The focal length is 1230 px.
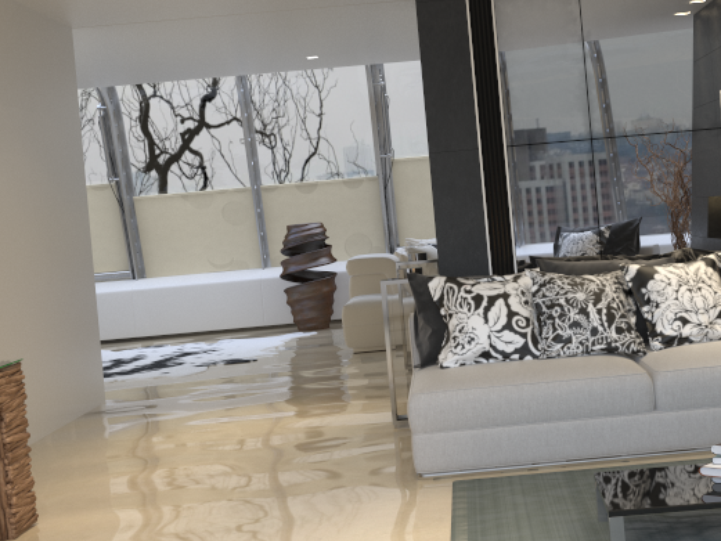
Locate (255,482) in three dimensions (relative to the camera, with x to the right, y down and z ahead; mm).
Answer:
(-512, 1041, 6169)

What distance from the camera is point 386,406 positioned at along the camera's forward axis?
8144 mm

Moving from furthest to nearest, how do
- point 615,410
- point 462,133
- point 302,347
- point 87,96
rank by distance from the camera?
1. point 87,96
2. point 302,347
3. point 462,133
4. point 615,410

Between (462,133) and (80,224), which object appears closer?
(462,133)

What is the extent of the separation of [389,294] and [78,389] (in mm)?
2965

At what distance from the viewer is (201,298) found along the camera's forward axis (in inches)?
587

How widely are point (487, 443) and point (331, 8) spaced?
16.0 ft

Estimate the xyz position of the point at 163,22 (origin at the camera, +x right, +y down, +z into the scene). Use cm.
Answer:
(-153, -194, 969)

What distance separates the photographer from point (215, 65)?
1248 centimetres

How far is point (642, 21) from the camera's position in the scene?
22.9ft

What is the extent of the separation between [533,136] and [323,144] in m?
8.00

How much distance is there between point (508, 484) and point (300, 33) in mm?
6227

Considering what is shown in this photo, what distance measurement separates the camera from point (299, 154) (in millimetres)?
14924

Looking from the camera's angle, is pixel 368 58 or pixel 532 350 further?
pixel 368 58

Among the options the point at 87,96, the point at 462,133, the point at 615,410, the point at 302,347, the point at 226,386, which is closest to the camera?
the point at 615,410

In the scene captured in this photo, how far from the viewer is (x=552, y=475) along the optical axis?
557 cm

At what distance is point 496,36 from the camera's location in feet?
23.1

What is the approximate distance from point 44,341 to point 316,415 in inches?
75.9

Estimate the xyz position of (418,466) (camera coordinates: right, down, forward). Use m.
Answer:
(0.28, 0.92, 5.78)

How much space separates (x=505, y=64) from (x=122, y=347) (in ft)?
27.5

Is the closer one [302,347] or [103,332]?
[302,347]

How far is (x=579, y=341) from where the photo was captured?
6.18 meters

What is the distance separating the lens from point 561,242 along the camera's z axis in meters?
7.06
